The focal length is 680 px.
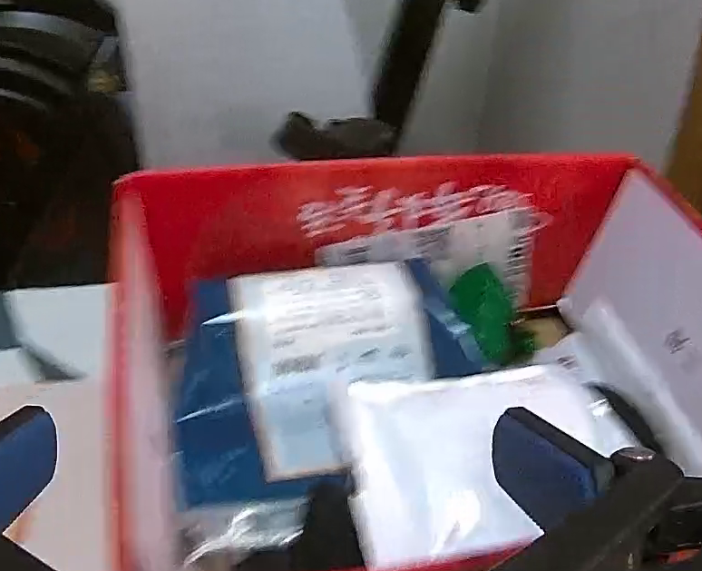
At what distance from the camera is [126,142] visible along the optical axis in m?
0.825

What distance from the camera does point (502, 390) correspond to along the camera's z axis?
32.2cm

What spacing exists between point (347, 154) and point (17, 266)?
1.706ft

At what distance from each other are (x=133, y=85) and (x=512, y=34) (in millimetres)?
713

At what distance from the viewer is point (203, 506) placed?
268mm

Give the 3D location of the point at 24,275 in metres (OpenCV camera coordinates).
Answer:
(-0.479, -0.011, 0.920)

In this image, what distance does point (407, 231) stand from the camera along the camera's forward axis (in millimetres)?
382

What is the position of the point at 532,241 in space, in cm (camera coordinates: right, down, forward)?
(11.3, -2.7, 40.9)

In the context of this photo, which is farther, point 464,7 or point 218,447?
point 464,7

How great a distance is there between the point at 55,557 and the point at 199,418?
103 millimetres

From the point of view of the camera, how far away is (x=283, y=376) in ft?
1.081

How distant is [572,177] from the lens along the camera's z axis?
1.276ft

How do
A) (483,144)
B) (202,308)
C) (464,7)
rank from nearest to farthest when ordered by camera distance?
(202,308), (464,7), (483,144)

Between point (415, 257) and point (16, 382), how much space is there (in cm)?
25.2

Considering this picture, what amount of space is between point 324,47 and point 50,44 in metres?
0.361

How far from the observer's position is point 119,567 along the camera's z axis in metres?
0.168

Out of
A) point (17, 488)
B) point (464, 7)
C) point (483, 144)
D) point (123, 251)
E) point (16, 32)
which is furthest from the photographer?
point (483, 144)

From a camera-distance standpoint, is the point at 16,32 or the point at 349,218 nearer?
the point at 349,218

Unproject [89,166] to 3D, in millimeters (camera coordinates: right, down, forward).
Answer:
(-343, -156, 837)

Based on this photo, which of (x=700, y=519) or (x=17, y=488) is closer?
(x=700, y=519)

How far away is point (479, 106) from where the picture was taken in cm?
129.5

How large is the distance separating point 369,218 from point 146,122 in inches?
19.40

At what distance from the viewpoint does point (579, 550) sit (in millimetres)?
75
